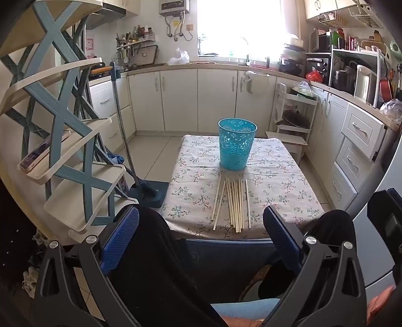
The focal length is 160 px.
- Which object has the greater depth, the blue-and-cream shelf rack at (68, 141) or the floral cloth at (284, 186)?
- the floral cloth
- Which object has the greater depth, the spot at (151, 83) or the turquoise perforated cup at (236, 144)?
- the spot at (151, 83)
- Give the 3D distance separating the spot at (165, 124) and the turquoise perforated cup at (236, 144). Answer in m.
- around 1.308 m
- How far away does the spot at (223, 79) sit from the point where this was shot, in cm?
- around 127.0 cm
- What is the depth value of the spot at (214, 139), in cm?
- around 74.3 cm
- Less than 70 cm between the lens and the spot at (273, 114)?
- no
